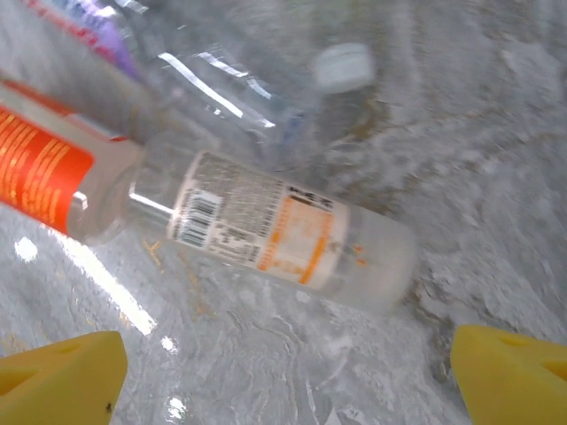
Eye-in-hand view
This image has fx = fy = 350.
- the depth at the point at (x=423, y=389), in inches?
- 9.9 in
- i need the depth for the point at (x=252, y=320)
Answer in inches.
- 9.1 in
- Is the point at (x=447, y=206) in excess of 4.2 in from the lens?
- Yes
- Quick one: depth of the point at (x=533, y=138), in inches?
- 9.4 in
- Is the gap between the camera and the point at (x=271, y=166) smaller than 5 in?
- No
